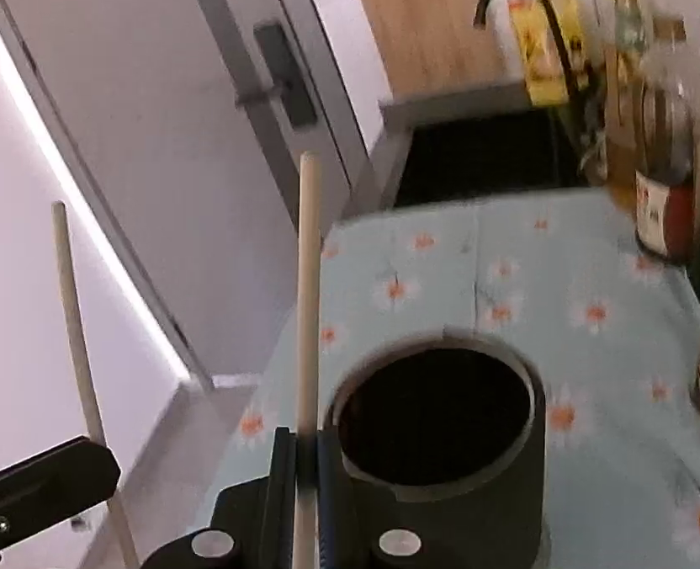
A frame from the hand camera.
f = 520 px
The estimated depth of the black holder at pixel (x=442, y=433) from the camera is 0.29 m.
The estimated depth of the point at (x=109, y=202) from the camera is 1.52 m.
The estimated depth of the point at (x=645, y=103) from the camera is 0.43 m.
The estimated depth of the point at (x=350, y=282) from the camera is 0.65 m.
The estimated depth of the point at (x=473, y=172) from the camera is 1.11 m.
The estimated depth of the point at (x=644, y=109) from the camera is 0.44 m.
